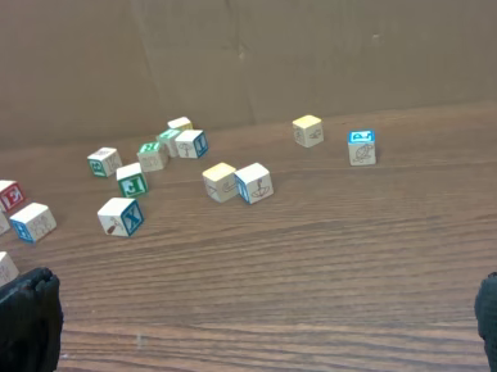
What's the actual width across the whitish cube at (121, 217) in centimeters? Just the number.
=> 4.3
